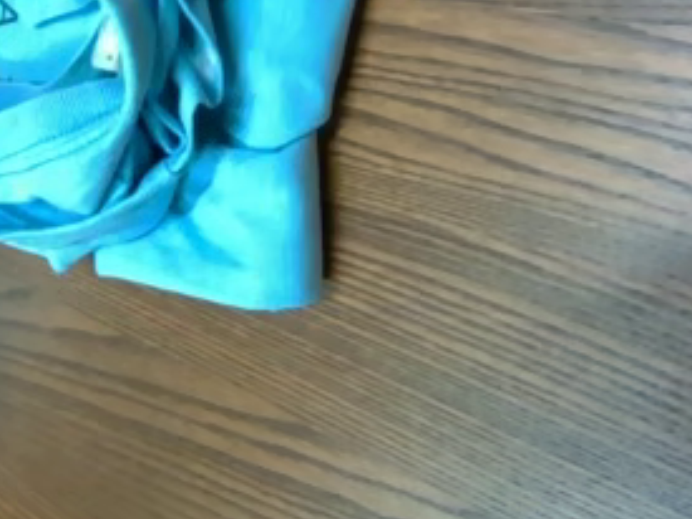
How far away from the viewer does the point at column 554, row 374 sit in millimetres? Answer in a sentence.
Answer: Measured from the camera, the point at column 554, row 374 is 277 mm away.
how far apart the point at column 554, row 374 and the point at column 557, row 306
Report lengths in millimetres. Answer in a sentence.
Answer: Taking depth into account, the point at column 554, row 374 and the point at column 557, row 306 are 22 mm apart.
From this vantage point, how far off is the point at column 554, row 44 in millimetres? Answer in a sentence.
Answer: The point at column 554, row 44 appears at a camera distance of 263 mm.
